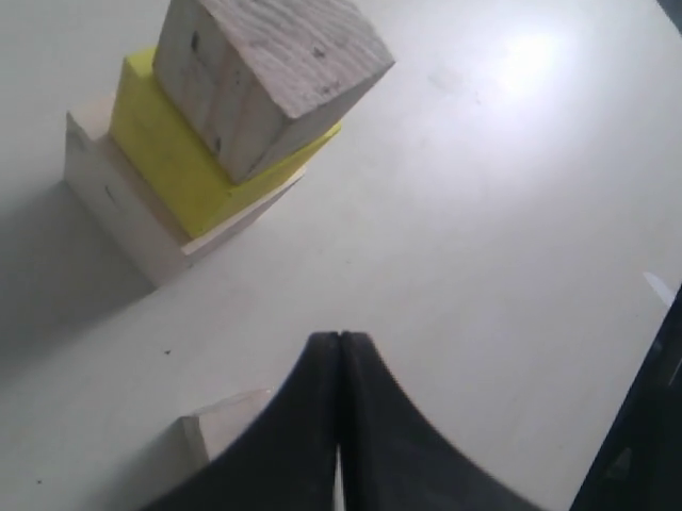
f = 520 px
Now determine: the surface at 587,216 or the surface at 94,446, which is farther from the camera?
Looks like the surface at 587,216.
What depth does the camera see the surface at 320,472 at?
About 6.6 cm from the camera.
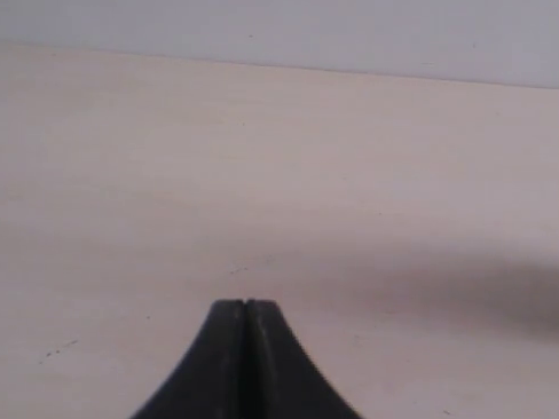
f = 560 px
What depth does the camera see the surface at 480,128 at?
About 58.1 cm from the camera.
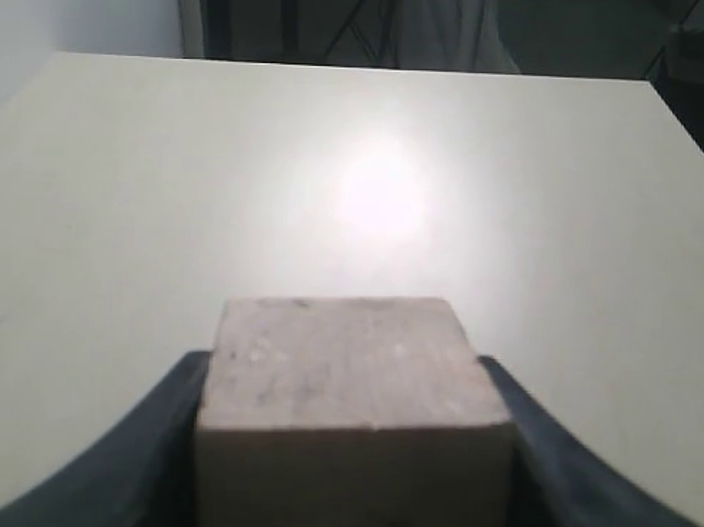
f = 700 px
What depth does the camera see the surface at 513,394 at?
About 10.0 cm from the camera.
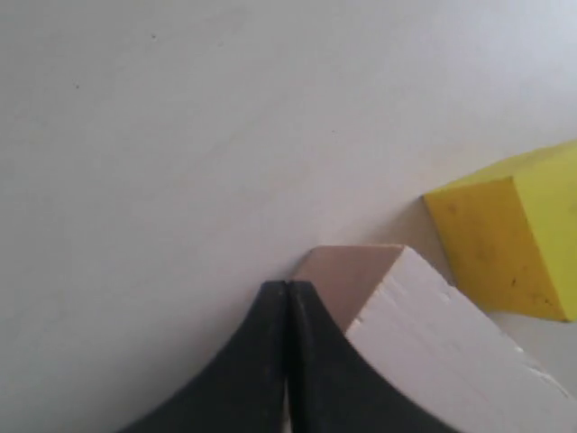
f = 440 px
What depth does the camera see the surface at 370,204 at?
About 21.8 cm from the camera.
